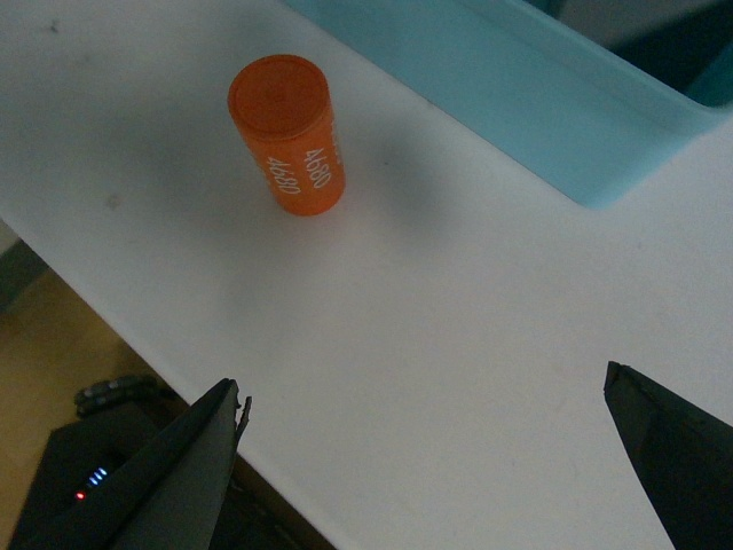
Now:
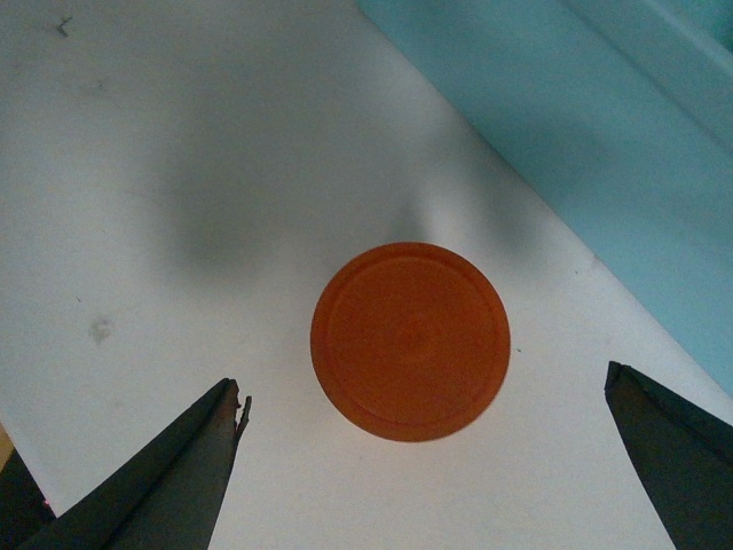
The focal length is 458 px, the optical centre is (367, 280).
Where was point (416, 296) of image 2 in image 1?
[278, 78]
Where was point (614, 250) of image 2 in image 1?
[428, 85]
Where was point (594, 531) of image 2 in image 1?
[450, 255]
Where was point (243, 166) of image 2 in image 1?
[189, 90]
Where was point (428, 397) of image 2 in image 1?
[290, 118]
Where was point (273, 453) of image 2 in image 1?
[238, 251]
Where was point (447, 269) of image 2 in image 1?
[293, 65]
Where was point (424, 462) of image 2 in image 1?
[336, 238]
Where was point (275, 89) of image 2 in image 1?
[202, 41]
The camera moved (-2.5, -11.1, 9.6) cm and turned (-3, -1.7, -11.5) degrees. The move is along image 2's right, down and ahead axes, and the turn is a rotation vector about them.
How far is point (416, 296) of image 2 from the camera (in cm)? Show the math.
Match in image 1: (278, 78)
Lens distortion: small
Without the rotation = (278, 78) rotated by (3, 1.7, 11.5) degrees = (335, 37)
Shift in y = 37 − 296 = -259 px
Pixels from centre = 37 − 280 = -243 px
Depth = (focal length × move down − pixels from centre × move ahead) / shift = (458 × (-11.1) − (-243) × 9.6) / (-259) = (-5083.8 − (-2332.8)) / (-259) = -2751 / (-259) = 10.6 cm
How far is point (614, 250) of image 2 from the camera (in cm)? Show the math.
Match in image 1: (428, 85)
Lens distortion: small
Without the rotation = (428, 85) rotated by (3, 1.7, 11.5) degrees = (485, 73)
Shift in y = 73 − 250 = -177 px
Pixels from centre = 73 − 280 = -207 px
Depth = (focal length × move down − pixels from centre × move ahead) / shift = (458 × (-11.1) − (-207) × 9.6) / (-177) = (-5083.8 − (-1987.2)) / (-177) = -3096.6 / (-177) = 17.5 cm
